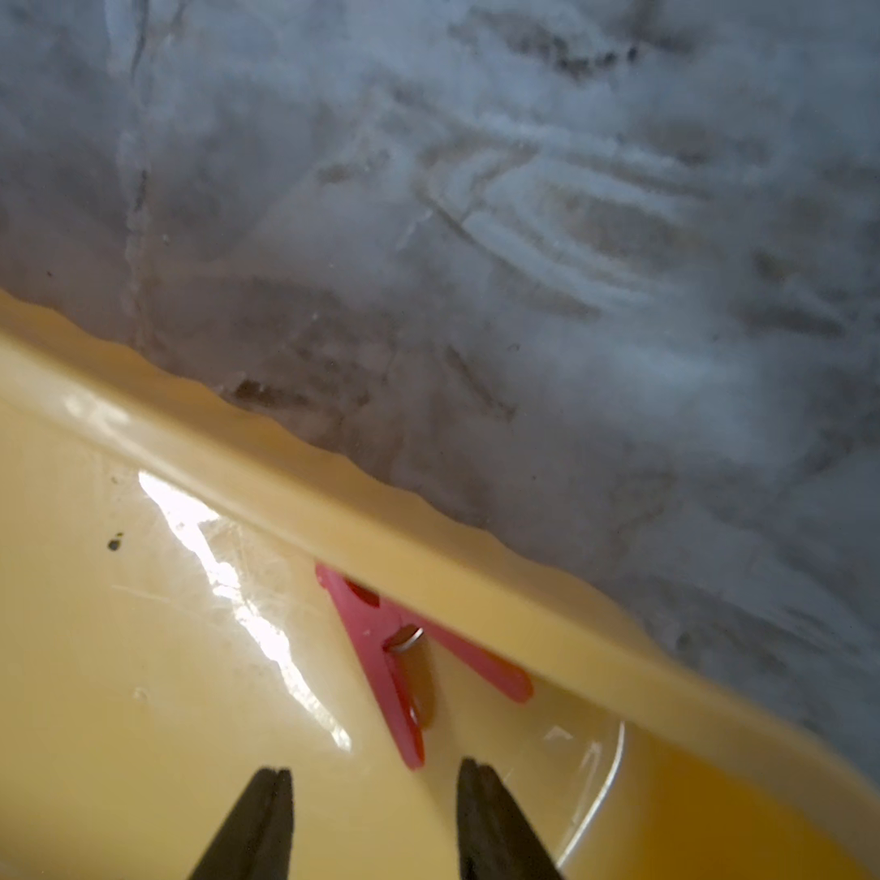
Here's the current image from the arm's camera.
**Question:** Given the gripper's current pointing direction, how far ahead of the fingertips is the red clothespin (mm)? A rough figure will do. Format: JSON
**Answer:** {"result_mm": 29}

**Question:** Measure how far the red clothespin sits above or below the gripper's centerline in the wrist view. Give it in mm. A rough figure will do. Format: JSON Positive means up.
**Answer:** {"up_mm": 11}

